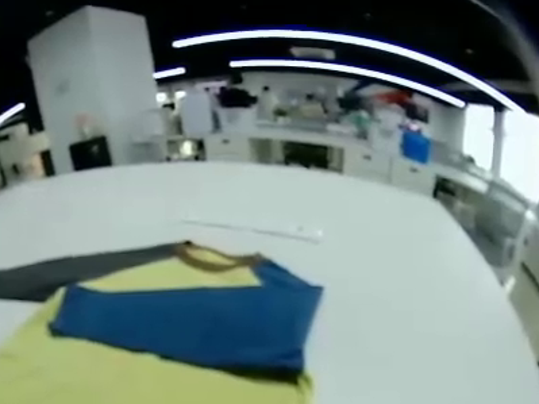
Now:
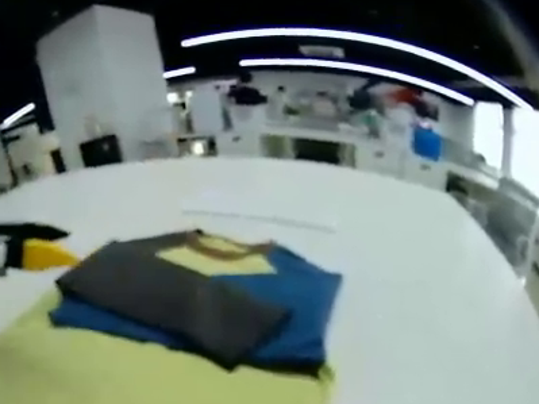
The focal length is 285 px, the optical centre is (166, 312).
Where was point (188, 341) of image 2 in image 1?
[179, 351]
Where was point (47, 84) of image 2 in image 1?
[38, 84]
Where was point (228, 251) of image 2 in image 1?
[217, 264]
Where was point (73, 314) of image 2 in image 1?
[71, 325]
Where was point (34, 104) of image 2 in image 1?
[24, 104]
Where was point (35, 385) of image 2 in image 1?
[38, 393]
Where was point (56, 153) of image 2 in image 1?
[45, 154]
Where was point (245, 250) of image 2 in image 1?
[232, 262]
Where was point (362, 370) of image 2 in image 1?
[339, 378]
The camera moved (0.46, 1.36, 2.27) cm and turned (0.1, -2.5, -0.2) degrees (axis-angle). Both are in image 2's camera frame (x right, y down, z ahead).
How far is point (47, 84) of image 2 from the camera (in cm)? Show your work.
Same point in image 1: (38, 84)
Lens distortion: too large to triangulate
Depth ≈ 226.4 cm
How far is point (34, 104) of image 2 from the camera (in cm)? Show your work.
Same point in image 1: (24, 104)
Lens distortion: too large to triangulate
Depth ≈ 248.3 cm
